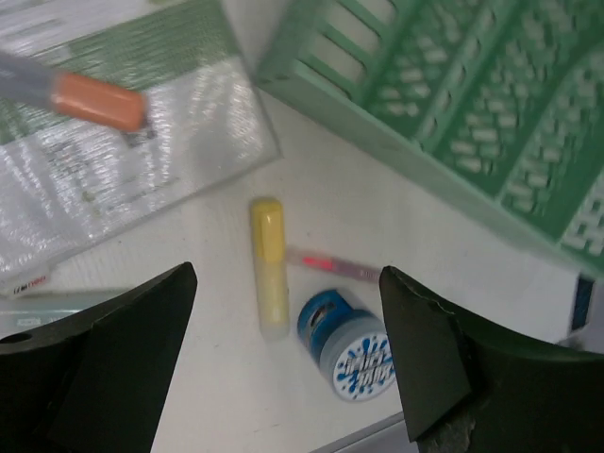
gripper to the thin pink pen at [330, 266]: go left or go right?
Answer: right
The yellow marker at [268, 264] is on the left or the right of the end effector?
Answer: left
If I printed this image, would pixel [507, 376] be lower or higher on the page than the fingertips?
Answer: lower
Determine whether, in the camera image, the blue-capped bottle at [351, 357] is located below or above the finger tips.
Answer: below
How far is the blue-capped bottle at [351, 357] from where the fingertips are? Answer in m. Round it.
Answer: 0.14 m
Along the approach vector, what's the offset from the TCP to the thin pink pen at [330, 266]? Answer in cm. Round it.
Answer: 10 cm
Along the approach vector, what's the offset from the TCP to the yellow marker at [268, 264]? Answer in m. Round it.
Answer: 0.08 m
